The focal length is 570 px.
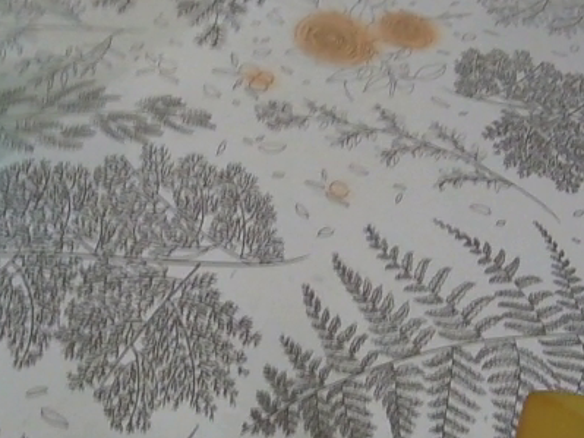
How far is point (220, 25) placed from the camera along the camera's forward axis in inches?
10.68

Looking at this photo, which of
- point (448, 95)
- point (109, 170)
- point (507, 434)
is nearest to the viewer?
point (507, 434)

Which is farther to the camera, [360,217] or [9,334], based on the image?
[360,217]

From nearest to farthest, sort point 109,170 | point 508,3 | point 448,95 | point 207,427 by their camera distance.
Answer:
1. point 207,427
2. point 109,170
3. point 448,95
4. point 508,3

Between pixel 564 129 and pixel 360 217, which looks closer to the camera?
pixel 360 217

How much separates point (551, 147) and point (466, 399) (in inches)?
5.31

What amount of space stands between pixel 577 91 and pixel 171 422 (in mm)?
254

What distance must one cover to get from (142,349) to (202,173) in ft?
0.242

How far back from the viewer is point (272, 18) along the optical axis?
0.927 feet

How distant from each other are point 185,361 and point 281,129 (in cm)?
10.8

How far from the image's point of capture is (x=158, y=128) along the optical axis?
0.228m

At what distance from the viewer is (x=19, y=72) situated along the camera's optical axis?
0.228m

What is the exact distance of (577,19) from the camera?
338 millimetres

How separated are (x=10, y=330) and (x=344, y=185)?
0.134m

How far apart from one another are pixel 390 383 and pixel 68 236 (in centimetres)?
11.9

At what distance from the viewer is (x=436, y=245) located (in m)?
0.226

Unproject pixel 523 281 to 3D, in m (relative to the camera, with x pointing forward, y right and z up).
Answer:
(0.226, 0.086, -0.024)

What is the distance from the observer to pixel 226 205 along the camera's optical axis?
0.214 m

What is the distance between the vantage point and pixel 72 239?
0.192 meters

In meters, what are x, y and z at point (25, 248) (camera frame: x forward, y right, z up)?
(0.186, -0.091, -0.010)

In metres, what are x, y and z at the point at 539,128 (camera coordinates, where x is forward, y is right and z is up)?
(0.278, 0.114, 0.042)

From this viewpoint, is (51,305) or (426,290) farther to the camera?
(426,290)

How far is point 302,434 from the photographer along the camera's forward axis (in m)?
0.175
